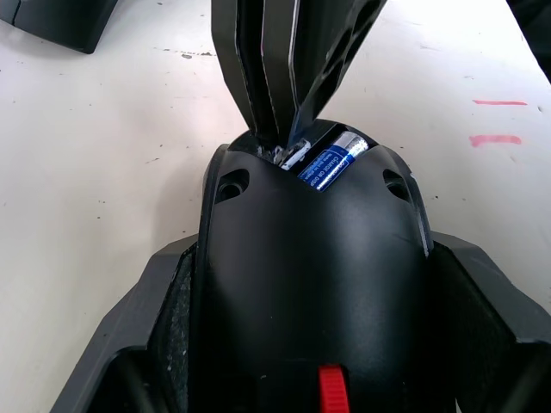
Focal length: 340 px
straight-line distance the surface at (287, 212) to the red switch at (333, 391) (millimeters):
37
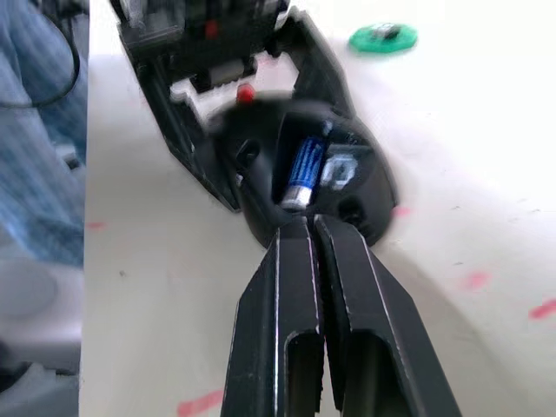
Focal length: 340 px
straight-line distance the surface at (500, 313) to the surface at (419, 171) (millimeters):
63
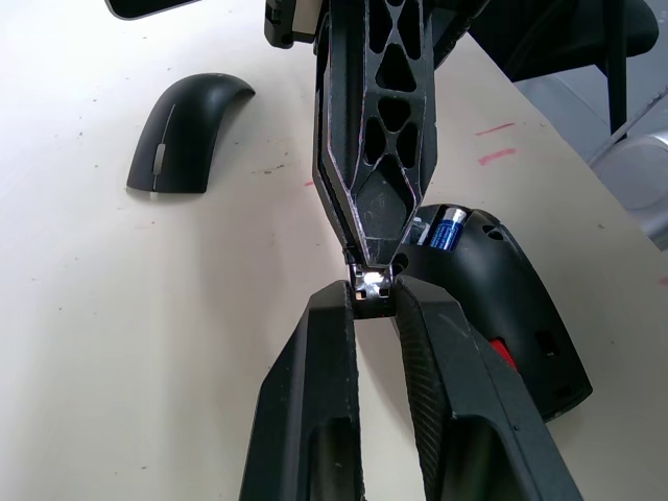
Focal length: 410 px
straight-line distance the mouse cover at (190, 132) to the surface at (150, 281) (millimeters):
93
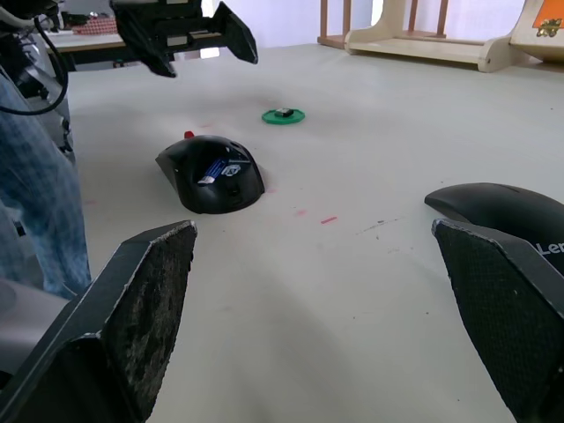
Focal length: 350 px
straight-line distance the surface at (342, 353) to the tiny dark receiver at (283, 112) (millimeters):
302
